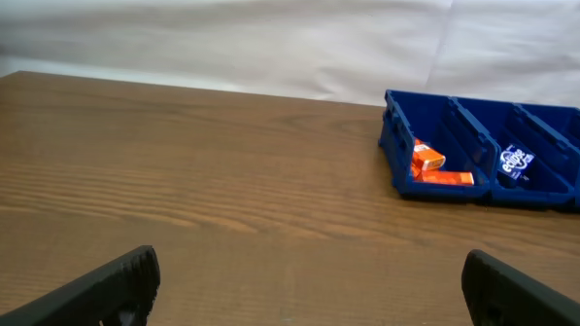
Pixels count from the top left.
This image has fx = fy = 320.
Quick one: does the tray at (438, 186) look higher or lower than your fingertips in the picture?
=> higher
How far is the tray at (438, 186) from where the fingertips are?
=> roughly 30 centimeters
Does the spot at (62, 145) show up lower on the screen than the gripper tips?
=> no
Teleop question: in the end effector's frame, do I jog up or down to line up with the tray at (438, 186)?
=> down
